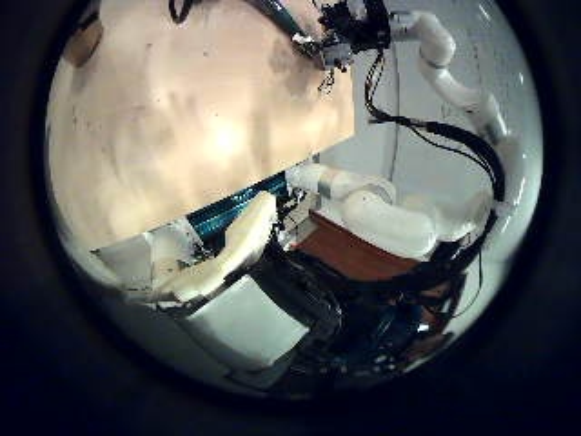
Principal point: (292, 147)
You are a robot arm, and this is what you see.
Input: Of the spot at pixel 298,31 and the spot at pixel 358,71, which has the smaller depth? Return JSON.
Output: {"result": "spot at pixel 298,31"}
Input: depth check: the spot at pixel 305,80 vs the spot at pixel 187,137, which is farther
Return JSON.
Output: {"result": "spot at pixel 305,80"}
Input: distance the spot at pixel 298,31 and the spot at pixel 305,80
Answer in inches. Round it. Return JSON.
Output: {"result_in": 6}
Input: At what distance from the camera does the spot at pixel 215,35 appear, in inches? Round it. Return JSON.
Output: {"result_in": 8}
